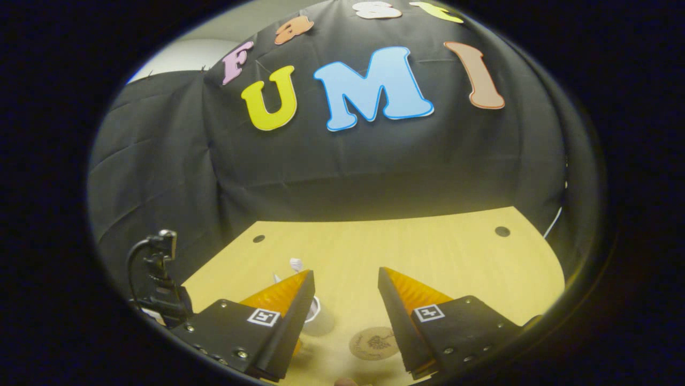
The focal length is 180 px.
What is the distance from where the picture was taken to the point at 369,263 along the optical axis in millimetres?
393

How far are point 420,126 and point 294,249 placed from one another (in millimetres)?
576

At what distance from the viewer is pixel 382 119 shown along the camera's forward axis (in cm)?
48.7

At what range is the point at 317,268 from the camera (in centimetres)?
40.3

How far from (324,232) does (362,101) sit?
51.8 centimetres

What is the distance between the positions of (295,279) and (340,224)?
0.480m

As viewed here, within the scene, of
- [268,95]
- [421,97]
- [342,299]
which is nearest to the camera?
[342,299]

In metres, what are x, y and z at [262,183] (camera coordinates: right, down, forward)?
(-0.403, -0.081, 0.787)

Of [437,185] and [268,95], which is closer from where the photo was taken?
[437,185]

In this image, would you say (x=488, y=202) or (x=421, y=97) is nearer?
(x=421, y=97)

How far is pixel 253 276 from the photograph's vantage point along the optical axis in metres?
0.386

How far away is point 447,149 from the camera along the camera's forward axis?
43.7cm

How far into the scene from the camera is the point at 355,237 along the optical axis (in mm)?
513

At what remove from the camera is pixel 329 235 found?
0.545 meters

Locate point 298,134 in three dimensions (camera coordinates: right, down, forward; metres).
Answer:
(-0.183, -0.289, 0.641)

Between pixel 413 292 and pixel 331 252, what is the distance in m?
0.389

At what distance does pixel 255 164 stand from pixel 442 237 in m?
0.858

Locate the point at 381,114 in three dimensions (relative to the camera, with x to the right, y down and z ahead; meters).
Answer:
(0.122, -0.299, 0.479)

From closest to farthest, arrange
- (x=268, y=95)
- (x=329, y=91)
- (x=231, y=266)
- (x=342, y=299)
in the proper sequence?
(x=342, y=299) < (x=231, y=266) < (x=329, y=91) < (x=268, y=95)

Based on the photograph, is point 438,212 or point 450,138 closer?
point 450,138

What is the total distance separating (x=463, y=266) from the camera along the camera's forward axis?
29.3cm

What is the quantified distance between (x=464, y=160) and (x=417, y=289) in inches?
19.99

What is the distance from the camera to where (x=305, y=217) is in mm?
787
